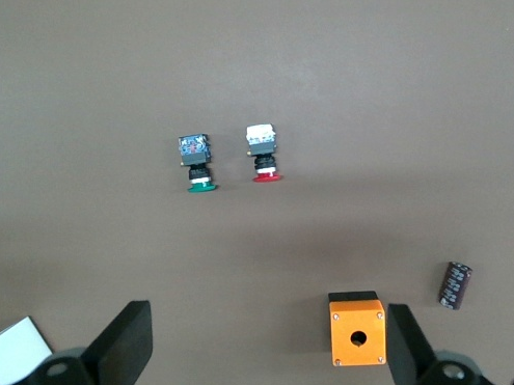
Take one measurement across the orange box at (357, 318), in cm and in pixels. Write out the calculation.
True size ≈ 9.4 cm
Edge pixels: (356, 293), (359, 364)
Apparent size = √((359 − 356)² + (364 − 293)²) = 71 px
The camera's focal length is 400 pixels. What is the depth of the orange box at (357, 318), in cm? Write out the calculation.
Depth = focal length × true size / apparent size = 400 × 9.4 / 71 = 53.0 cm
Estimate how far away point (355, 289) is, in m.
0.592
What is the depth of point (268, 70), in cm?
55.8
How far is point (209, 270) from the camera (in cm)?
59.1
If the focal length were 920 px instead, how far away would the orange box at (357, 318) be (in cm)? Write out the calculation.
Depth = focal length × true size / apparent size = 920 × 9.4 / 71 = 121.8 cm
